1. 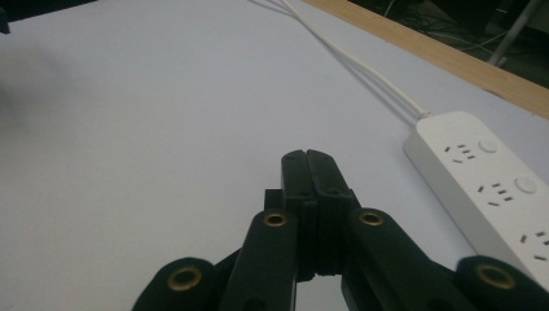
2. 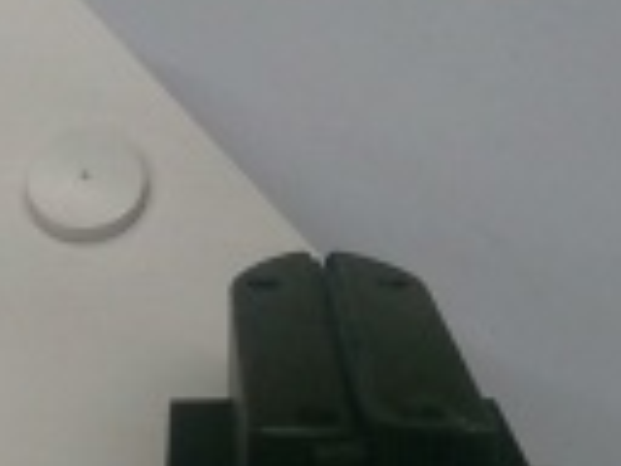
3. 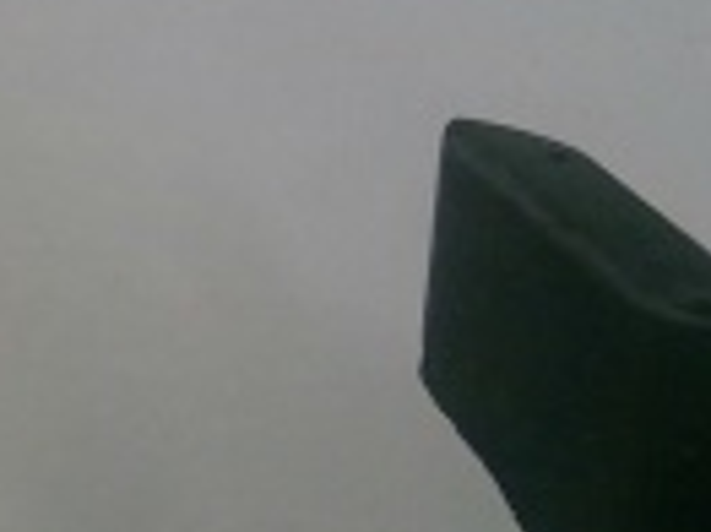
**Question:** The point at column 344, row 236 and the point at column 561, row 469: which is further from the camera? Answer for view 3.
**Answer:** The point at column 344, row 236.

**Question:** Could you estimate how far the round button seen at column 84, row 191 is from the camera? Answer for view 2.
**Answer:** 12.1 centimetres.

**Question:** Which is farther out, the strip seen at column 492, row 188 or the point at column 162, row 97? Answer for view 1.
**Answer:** The point at column 162, row 97.

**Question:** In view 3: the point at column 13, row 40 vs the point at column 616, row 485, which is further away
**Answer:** The point at column 13, row 40.

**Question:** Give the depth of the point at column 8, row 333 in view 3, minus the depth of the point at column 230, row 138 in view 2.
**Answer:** 2.5 centimetres.

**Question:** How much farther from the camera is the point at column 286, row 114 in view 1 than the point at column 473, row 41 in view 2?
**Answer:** 12.0 centimetres.

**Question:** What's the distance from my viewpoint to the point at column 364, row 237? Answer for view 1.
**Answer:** 6.5 centimetres.

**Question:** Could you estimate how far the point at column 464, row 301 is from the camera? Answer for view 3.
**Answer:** 10.2 centimetres.

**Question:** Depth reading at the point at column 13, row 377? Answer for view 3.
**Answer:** 19.1 centimetres.

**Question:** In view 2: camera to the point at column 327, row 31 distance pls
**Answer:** 18.3 centimetres.

